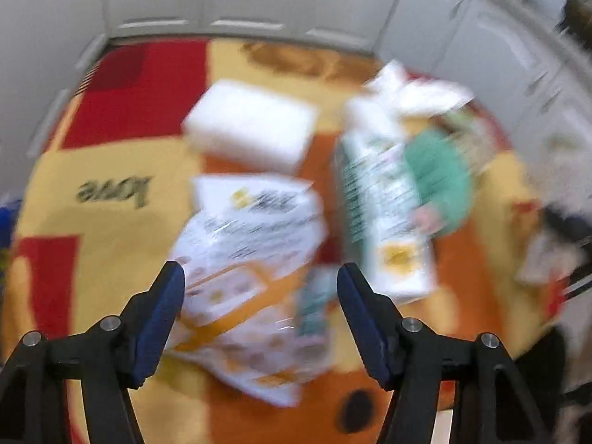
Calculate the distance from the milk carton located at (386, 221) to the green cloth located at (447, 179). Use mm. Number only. 53
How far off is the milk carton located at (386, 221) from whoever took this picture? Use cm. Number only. 15.8
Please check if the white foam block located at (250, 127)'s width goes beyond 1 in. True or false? true
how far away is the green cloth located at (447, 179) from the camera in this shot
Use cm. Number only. 15.7
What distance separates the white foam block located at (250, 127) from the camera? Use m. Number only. 0.195
